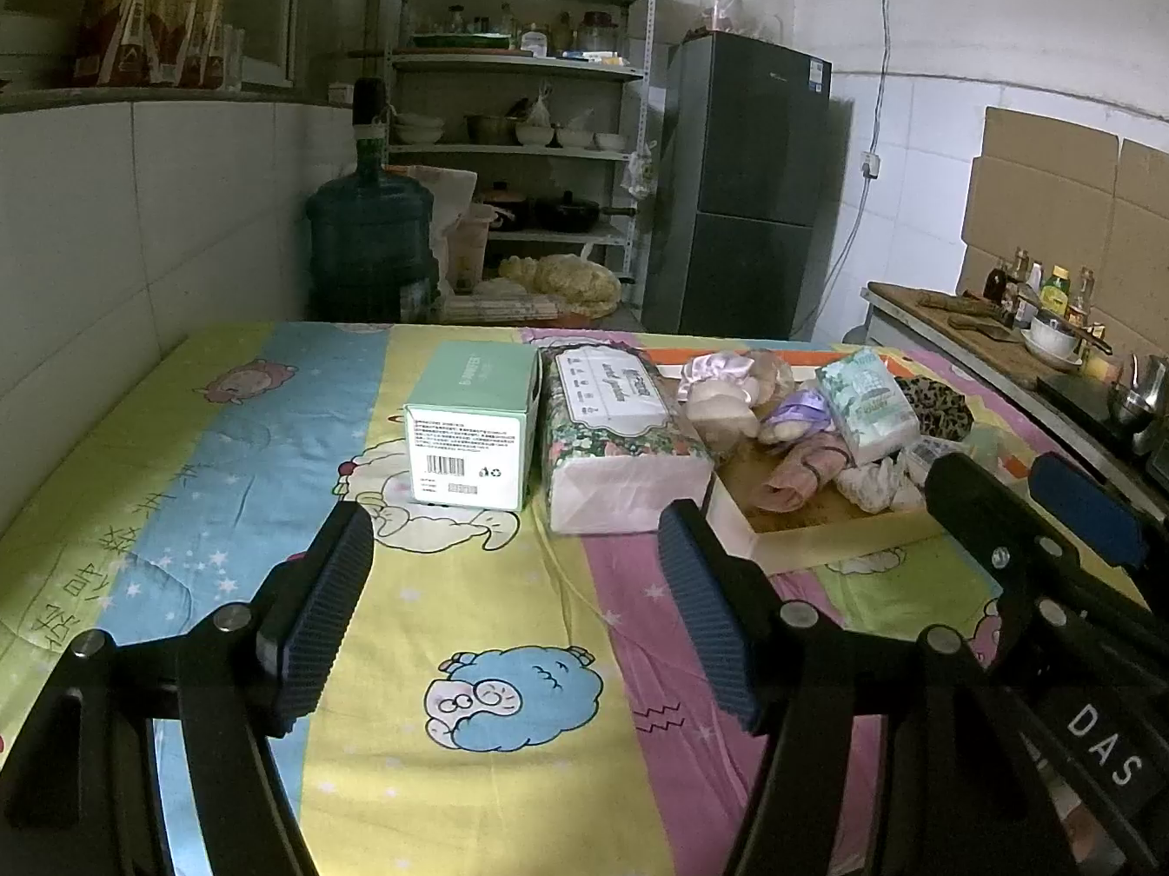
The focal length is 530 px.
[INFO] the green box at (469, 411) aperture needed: 6.9 cm.
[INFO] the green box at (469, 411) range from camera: 27.2 cm.
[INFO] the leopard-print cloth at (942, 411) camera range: 31.6 cm.
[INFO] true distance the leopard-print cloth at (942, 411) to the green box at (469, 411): 35.5 cm.
